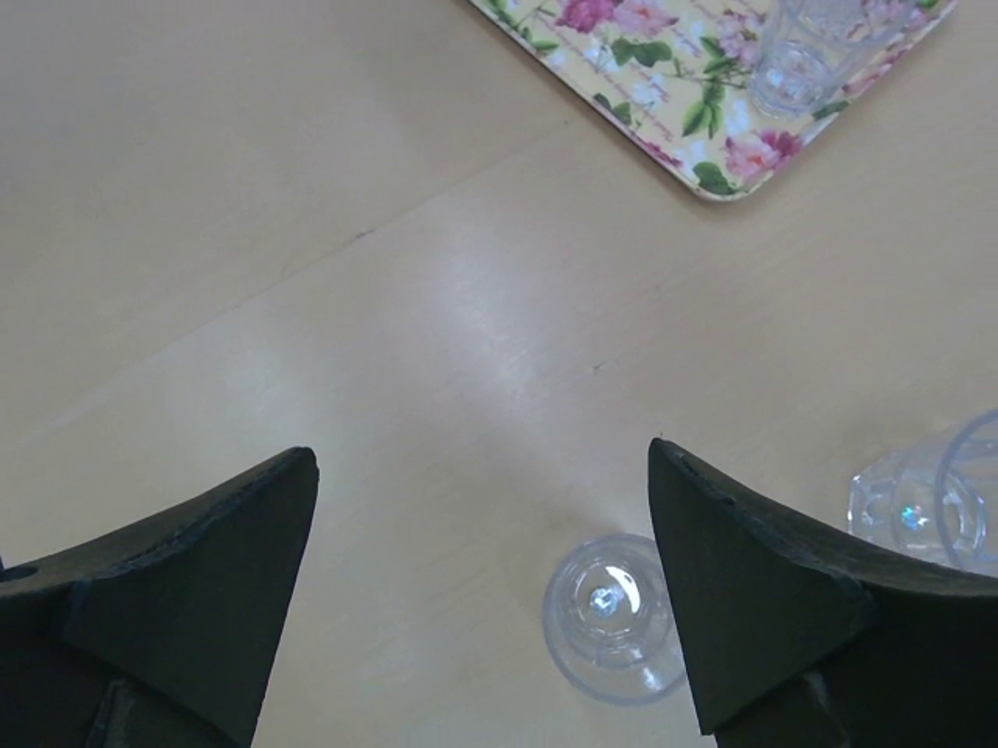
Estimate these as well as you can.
Q: I want to know the distance between the gripper fingertips and the small tumbler at column 819, row 42. Tell me briefly.
A: 0.366 m in a straight line.
Q: From fingertips to the floral tray at column 663, row 66, what's the distance? Tell me briefly.
A: Distance is 0.320 m.
